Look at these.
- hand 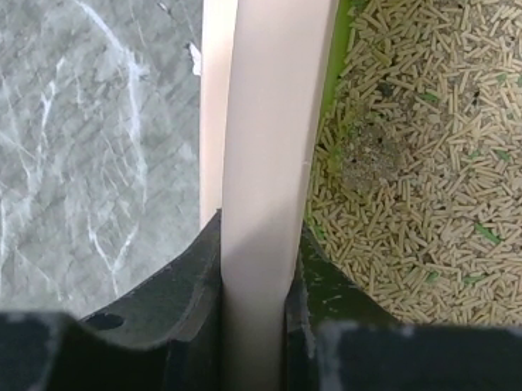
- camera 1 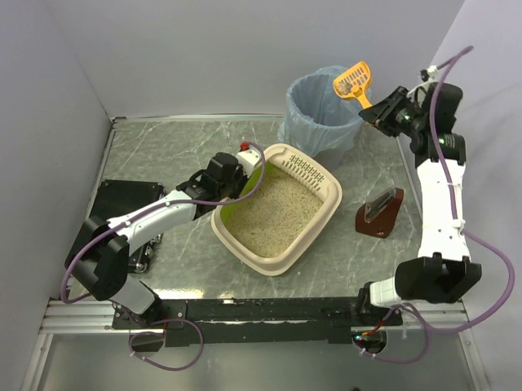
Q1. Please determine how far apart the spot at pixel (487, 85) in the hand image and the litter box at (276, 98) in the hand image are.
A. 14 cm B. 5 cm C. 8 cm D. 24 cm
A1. A

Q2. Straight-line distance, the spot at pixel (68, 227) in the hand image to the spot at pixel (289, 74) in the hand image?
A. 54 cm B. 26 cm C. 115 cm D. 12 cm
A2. B

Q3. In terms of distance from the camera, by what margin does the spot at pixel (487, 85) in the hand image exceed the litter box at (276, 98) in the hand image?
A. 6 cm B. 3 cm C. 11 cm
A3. C

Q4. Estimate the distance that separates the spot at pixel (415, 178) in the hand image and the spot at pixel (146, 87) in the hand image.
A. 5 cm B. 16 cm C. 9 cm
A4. B

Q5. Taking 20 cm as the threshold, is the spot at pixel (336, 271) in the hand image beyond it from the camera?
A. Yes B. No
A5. B

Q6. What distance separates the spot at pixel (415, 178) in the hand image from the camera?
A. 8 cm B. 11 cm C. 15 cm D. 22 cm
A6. D

